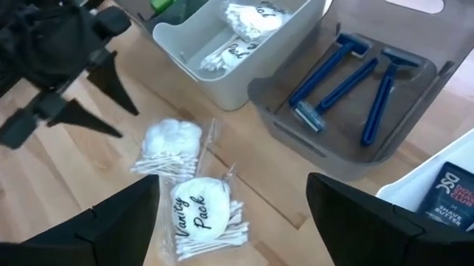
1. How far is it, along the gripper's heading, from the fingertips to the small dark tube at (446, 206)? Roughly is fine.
Approximately 9 cm.
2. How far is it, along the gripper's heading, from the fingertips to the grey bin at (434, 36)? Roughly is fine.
Approximately 20 cm.
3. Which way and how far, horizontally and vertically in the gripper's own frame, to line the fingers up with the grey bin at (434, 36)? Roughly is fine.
Right by 22 cm, then up by 7 cm.
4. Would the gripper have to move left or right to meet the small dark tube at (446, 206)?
Right.
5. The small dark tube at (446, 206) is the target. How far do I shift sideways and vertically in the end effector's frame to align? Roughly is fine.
Right by 19 cm, then down by 7 cm.
